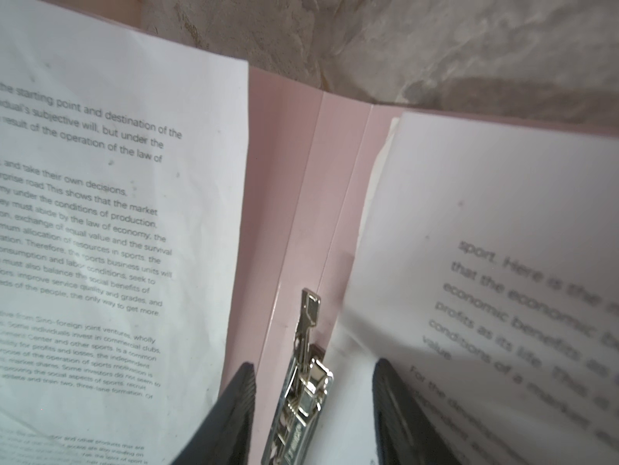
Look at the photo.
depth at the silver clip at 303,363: 0.128 metres
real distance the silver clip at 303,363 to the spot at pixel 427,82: 0.123 metres
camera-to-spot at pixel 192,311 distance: 0.135 metres
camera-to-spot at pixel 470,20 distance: 0.079 metres
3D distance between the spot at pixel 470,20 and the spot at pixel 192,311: 0.158 metres
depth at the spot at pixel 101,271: 0.116 metres
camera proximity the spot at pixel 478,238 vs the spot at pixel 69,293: the spot at pixel 478,238
